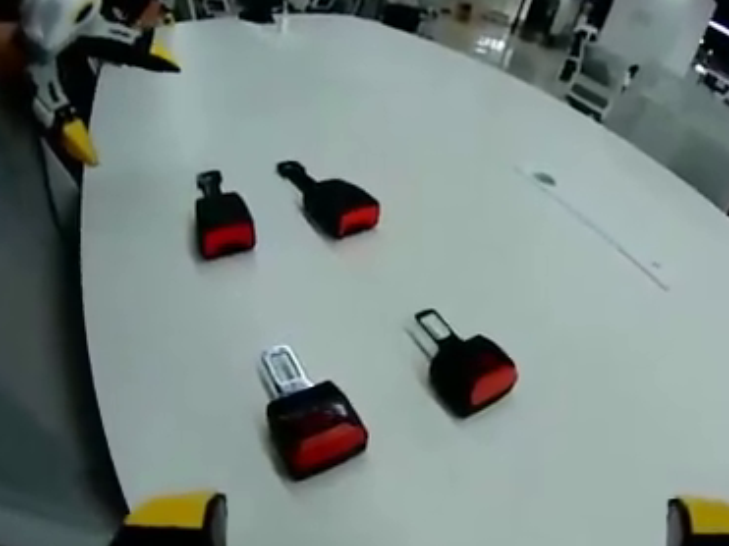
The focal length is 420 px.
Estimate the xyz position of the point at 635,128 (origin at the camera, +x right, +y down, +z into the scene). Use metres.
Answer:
(0.758, -0.447, 0.964)

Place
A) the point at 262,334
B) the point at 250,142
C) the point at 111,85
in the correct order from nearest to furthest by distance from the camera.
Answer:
the point at 262,334 → the point at 250,142 → the point at 111,85

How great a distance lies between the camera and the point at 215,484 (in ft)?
0.670

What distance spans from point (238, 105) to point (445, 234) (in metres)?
0.428

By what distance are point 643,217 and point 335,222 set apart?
0.511m

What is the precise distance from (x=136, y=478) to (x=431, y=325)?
236 millimetres

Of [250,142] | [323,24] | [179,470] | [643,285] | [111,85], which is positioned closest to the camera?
[179,470]

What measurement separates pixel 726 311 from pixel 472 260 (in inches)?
15.49

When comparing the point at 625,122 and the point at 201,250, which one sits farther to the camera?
the point at 625,122

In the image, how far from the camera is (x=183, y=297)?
30.5 centimetres

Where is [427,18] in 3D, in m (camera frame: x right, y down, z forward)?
(0.714, -3.514, 4.885)

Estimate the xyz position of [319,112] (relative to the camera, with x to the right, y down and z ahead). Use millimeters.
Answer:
(-77, -255, 626)

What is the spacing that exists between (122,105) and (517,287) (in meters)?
0.705

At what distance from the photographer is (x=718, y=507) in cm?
5.4

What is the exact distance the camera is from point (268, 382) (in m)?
0.261

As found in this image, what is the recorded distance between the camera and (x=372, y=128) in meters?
0.602

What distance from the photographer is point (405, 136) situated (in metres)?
0.593

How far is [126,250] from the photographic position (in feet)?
1.104

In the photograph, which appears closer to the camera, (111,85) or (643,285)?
(643,285)

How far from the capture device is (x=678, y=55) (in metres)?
3.312

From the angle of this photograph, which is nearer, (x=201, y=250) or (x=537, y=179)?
(x=201, y=250)

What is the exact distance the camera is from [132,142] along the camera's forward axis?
497 mm

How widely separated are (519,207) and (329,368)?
0.338m
